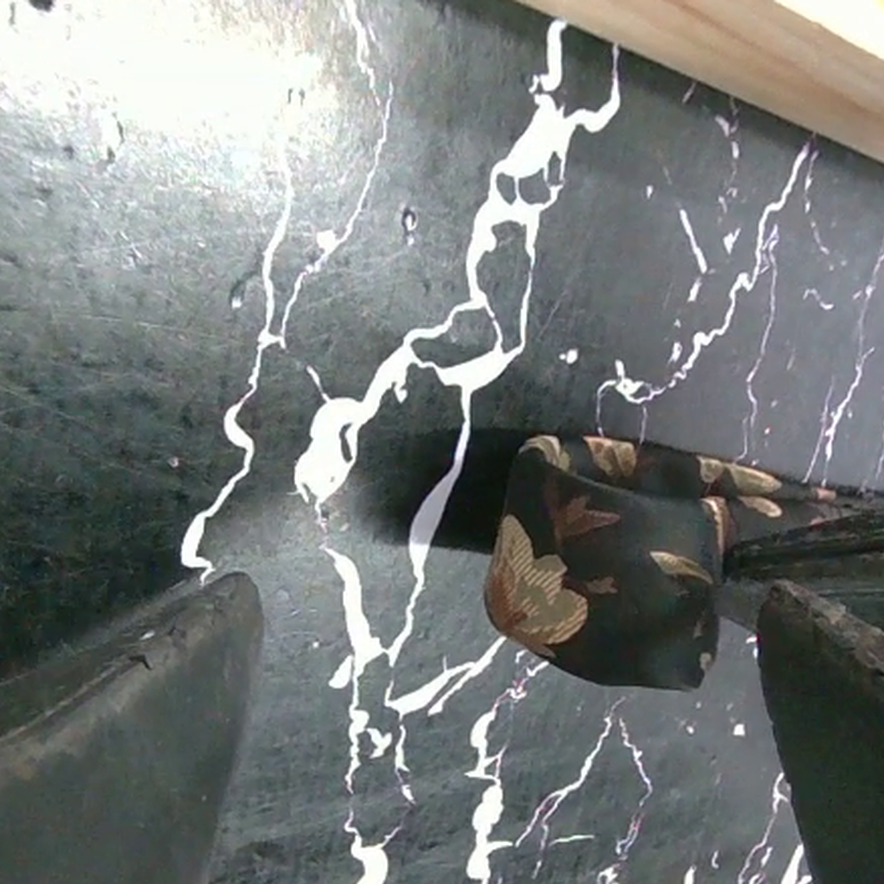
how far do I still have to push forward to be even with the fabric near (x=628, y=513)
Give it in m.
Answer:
~0.018 meters
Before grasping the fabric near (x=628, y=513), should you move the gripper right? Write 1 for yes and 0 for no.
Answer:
1
